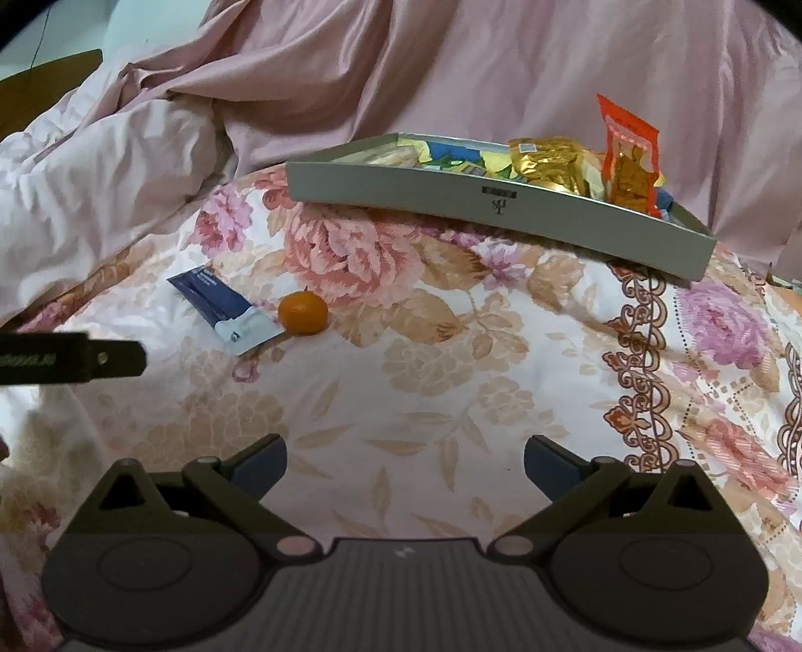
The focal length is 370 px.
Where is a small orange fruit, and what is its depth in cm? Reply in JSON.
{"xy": [302, 311], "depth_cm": 25.6}
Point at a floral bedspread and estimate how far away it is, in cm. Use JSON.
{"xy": [466, 340], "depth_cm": 25.8}
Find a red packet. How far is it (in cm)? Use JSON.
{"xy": [630, 170], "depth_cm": 25.2}
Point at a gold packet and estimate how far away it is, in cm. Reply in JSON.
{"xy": [547, 161], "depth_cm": 24.7}
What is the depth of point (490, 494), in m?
0.174
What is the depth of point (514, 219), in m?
0.241
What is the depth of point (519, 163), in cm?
25.5
